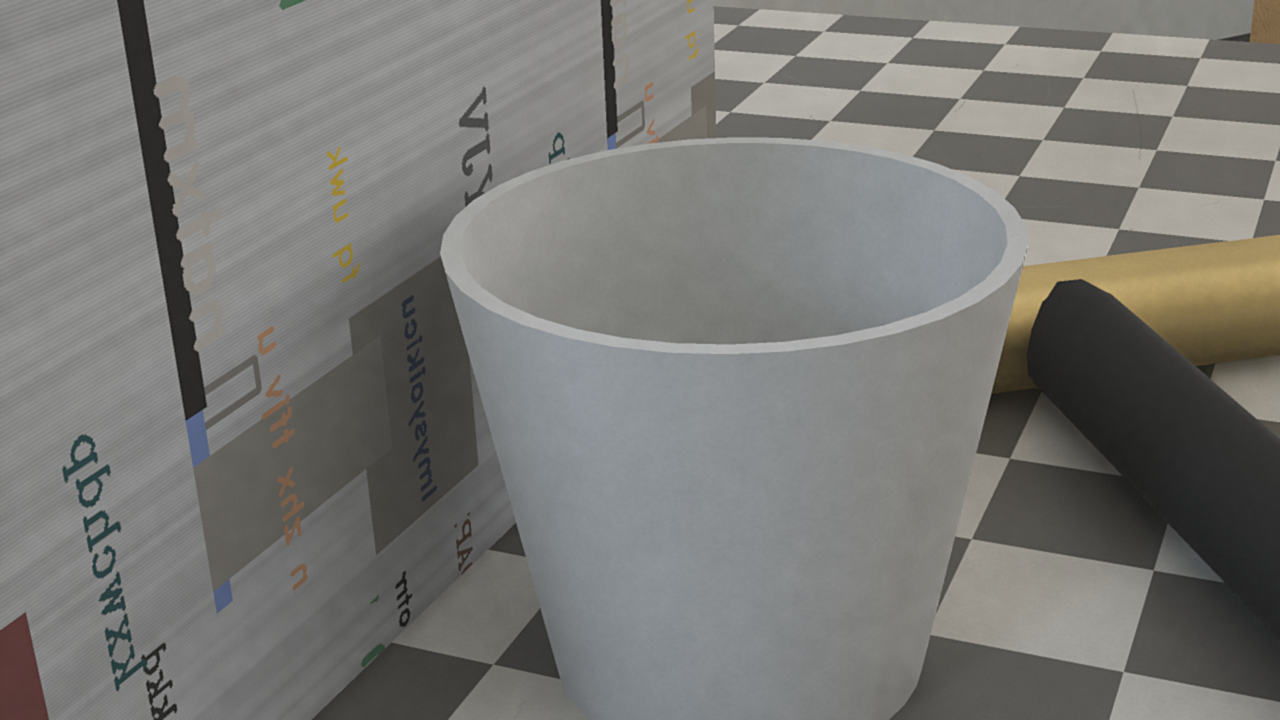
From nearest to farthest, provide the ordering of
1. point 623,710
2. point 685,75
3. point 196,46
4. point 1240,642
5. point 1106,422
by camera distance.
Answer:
1. point 196,46
2. point 623,710
3. point 1240,642
4. point 1106,422
5. point 685,75

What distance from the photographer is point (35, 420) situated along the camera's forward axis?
8.94 inches

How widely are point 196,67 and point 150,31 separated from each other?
1.1cm

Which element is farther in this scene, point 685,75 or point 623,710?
point 685,75

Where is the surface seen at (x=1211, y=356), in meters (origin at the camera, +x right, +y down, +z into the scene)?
(0.124, -0.001, 0.394)

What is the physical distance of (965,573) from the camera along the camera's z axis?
0.329 m

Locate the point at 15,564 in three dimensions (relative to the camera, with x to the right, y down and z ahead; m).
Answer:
(-0.079, 0.026, 0.228)

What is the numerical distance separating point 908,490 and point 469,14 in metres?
0.112

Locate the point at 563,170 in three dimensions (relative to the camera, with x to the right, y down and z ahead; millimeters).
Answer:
(-13, -32, 306)

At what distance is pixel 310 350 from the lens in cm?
27.9

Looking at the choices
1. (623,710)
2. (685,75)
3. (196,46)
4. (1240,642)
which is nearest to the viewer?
(196,46)

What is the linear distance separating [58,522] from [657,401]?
0.261ft

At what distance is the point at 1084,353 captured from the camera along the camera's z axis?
36.1 cm

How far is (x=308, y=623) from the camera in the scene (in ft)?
0.952

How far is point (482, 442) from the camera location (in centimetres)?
33.3

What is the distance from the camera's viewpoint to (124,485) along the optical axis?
0.802 ft

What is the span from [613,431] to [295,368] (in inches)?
2.21

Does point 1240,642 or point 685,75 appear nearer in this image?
point 1240,642

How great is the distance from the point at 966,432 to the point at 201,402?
0.363 feet

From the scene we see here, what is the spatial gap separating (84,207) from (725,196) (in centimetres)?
12.3

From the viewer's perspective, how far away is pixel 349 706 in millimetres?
300

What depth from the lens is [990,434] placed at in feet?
1.238
